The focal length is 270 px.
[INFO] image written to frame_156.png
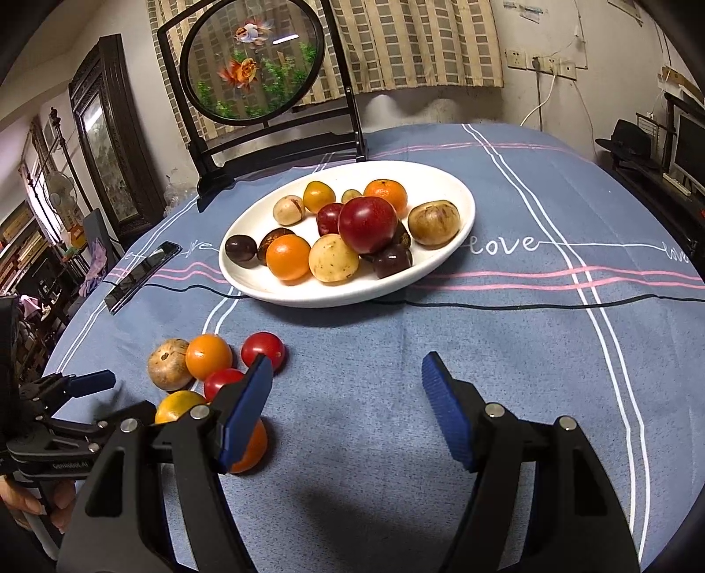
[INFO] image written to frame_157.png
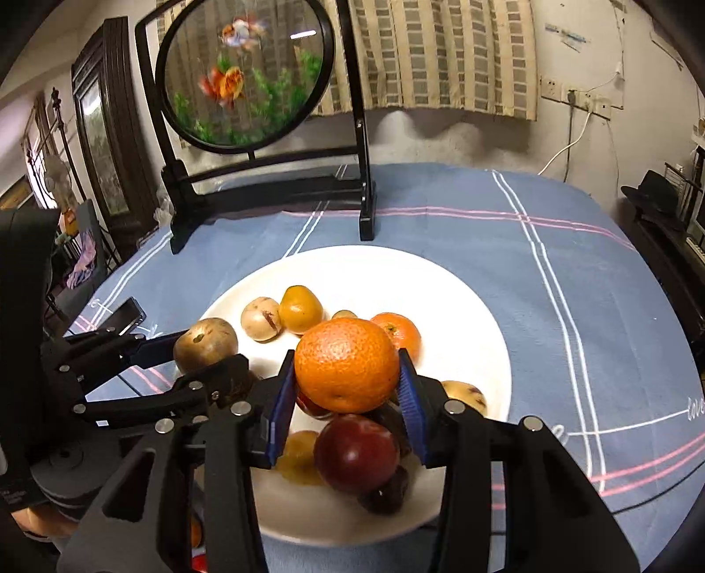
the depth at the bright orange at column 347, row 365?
3.6 inches.
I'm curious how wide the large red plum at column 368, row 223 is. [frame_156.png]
1.6 inches.
